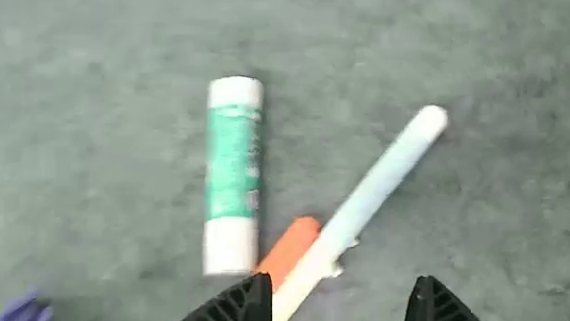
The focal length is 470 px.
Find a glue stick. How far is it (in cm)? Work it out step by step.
Position in the image: (236, 97)
Opposite edges: (229, 273), (235, 76)
Size in pixels = √((235 − 229)² + (273 − 76)²) = 197 px
Real size ≈ 8.8 cm
Depth = focal length × real size / size in pixels = 470 × 8.8 / 197 = 21.0 cm
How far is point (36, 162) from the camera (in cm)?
24.2
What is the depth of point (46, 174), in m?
0.239
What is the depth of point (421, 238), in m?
0.195
